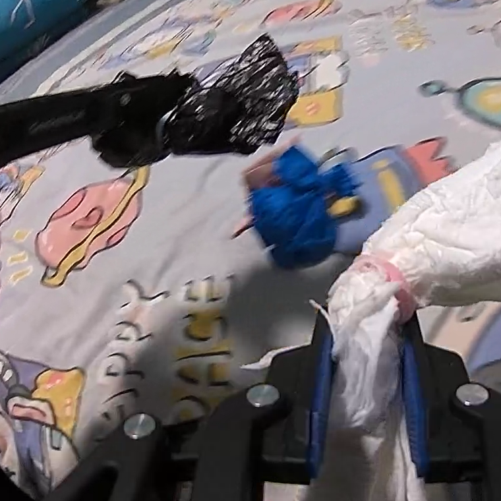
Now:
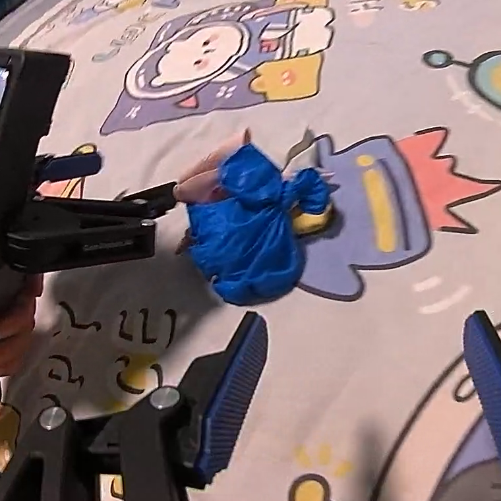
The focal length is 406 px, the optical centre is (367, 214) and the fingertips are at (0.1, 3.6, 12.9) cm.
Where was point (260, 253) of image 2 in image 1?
[305, 224]
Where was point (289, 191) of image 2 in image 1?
[325, 180]
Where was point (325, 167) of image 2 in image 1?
[349, 170]
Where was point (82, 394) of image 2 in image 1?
[150, 348]
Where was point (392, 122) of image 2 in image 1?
[399, 136]
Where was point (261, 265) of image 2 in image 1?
[306, 234]
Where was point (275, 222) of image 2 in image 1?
[316, 202]
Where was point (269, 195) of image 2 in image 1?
[312, 181]
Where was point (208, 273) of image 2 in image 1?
[265, 243]
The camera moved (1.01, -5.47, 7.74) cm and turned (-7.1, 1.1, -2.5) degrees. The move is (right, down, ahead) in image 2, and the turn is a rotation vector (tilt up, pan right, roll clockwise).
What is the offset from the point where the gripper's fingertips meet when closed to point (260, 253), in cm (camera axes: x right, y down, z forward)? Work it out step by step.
In image 1: (305, 224)
Lens distortion: small
Without the rotation = (305, 224) rotated by (7.1, -1.1, 2.5) degrees = (297, 171)
Disparity in y = 171 − 253 = -82 px
Pixels from centre = 171 − 214 = -43 px
Depth = (focal length × move down − pixels from centre × move ahead) / disparity = (406 × (-5.47) − (-43) × 7.74) / (-82) = (-2220.82 − (-332.82)) / (-82) = -1888 / (-82) = 23.0 cm
Right of the camera ≈ -6.2 cm
Down from the camera ≈ 2.3 cm
Offset = (right, down, depth) − fingertips = (-6.2, 2.3, 23.0) − (0.1, 3.6, 12.9) = (-6.3, -1.3, 10.1) cm
Between the fingers? no
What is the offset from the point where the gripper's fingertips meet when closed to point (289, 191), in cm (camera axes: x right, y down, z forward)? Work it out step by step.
In image 1: (325, 180)
Lens distortion: small
Without the rotation = (325, 180) rotated by (7.1, -1.1, 2.5) degrees = (319, 126)
Disparity in y = 126 − 191 = -65 px
Pixels from centre = 126 − 214 = -88 px
Depth = (focal length × move down − pixels from centre × move ahead) / disparity = (406 × (-5.47) − (-88) × 7.74) / (-65) = (-2220.82 − (-681.12)) / (-65) = -1539.7 / (-65) = 23.7 cm
Right of the camera = (x − centre x) × depth / focal length = (289 − 367) × 23.7 / 406 = -4.6 cm
Down from the camera = (y − centre y) × depth / focal length = (191 − 214) × 23.7 / 406 = -1.3 cm
Offset = (right, down, depth) − fingertips = (-4.6, -1.3, 23.7) − (0.1, 3.6, 12.9) = (-4.7, -4.9, 10.8) cm
Between the fingers? no
